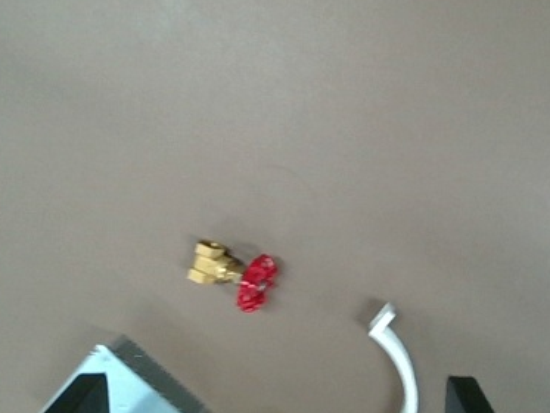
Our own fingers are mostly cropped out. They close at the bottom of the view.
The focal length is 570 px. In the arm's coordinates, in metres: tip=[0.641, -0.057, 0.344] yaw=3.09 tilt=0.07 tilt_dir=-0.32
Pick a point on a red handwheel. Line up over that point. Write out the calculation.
Red handwheel: pixel (260, 273)
Going straight down, the gripper lands at: (330, 233)
Error right in the image ≈ -0.057 m
Error up in the image ≈ -0.028 m
Image right, in the arm's axes = (cos(yaw), sin(yaw)) = (cos(3.09), sin(3.09)) = (-0.999, 0.052)
Image up, in the arm's axes = (-sin(yaw), cos(yaw)) = (-0.052, -0.999)
Move = error right × image right + error up × image up = -0.057 × (-0.999, 0.052) + (-0.028) × (-0.052, -0.999) = (0.058, 0.025) m
Goal = tip + move = (0.641, -0.057) + (0.058, 0.025) = (0.699, -0.032) m
Distance to move = √(0.058² + 0.025²) = 0.063 m
Already lined up (within 0.02 m)? 0.063 ≥ 0.02, so no
